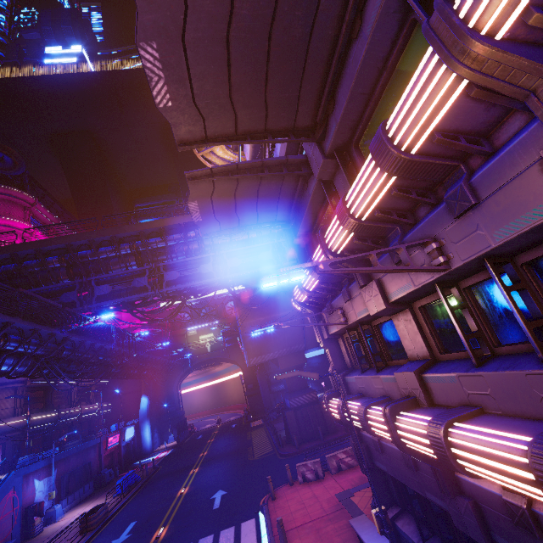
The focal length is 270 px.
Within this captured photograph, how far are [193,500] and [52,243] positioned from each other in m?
20.4

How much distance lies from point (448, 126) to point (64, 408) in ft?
158

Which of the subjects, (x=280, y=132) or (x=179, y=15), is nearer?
(x=179, y=15)

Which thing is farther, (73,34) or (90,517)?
(73,34)

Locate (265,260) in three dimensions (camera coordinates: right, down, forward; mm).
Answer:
(-458, -951, 22547)

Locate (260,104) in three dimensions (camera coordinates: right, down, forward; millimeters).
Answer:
(-276, -4344, 7074)

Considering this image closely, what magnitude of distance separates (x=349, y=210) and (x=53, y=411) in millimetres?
42792

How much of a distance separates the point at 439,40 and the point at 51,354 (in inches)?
931

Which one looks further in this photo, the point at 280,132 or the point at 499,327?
the point at 280,132

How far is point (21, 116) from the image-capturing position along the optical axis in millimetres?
57438

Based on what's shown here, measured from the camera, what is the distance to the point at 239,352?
2110 inches

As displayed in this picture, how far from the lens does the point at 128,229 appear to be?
20.3 m

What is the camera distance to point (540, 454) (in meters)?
2.98

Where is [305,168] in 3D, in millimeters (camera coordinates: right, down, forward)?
(1149, -3533, 9305)

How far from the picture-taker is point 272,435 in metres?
29.5

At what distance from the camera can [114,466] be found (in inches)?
1364

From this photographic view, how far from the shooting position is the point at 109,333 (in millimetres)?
21781

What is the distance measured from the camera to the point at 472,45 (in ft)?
9.05

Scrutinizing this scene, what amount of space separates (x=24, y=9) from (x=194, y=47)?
118 metres

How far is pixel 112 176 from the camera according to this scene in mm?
71438

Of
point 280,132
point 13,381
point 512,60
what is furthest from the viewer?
point 13,381

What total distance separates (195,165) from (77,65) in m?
37.3

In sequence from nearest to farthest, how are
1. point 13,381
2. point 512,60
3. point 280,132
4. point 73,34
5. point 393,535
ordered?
point 512,60 → point 280,132 → point 393,535 → point 13,381 → point 73,34
